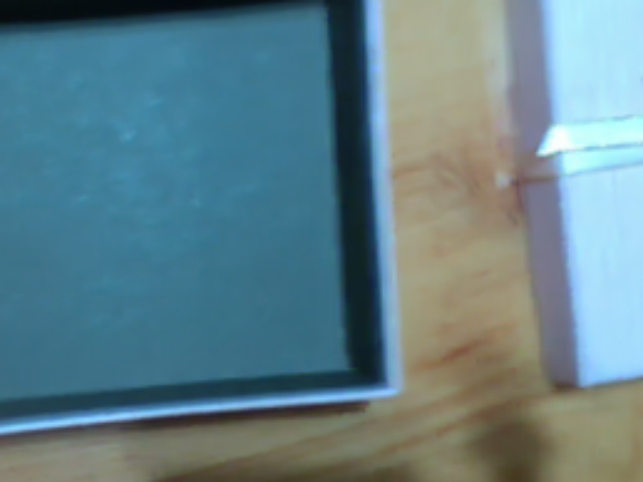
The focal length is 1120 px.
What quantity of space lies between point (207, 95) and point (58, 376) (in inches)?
4.57

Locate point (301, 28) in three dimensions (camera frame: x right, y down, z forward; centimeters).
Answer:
(-0.8, -7.8, 41.9)

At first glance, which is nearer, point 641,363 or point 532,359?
point 641,363

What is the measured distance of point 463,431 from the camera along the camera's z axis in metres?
0.424

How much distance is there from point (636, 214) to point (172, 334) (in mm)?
166

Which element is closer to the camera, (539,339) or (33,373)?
(33,373)

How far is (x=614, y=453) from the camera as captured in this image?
1.424 feet

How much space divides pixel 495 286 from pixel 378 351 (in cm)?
7.9

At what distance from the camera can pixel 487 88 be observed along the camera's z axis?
432 millimetres

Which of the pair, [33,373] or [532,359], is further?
[532,359]

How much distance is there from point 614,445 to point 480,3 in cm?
17.1

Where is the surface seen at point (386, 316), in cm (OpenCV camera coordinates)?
(2.0, 2.3, 34.9)

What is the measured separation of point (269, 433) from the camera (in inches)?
16.19

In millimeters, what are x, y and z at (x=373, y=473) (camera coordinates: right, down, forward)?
(19, 86, 418)

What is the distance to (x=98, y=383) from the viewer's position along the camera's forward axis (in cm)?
40.0

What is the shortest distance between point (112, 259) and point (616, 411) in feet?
0.643

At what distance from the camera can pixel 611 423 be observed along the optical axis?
0.434 meters

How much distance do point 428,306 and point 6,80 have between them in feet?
0.576

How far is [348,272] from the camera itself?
1.362ft

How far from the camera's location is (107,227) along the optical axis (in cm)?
40.3

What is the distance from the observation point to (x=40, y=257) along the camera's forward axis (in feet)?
1.307
